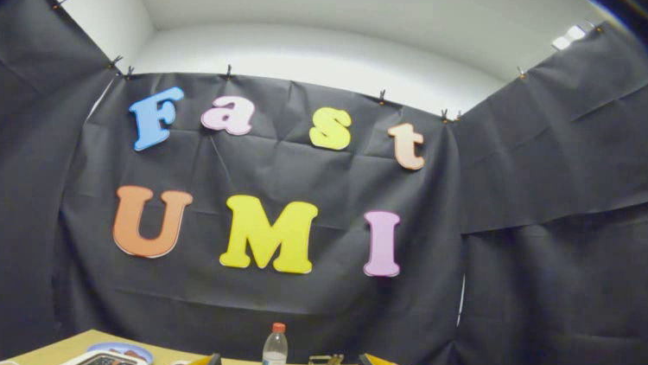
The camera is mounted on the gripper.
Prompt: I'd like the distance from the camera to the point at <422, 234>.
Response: Around 118.4 cm

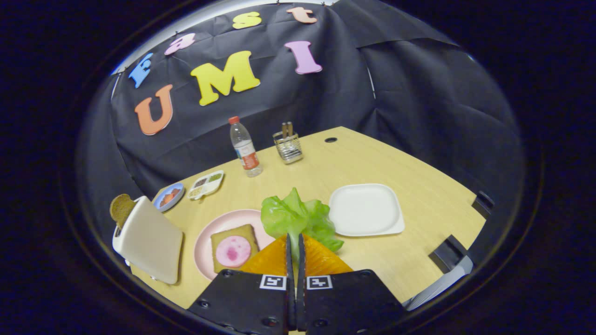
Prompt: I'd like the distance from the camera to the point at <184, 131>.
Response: Around 62.3 cm

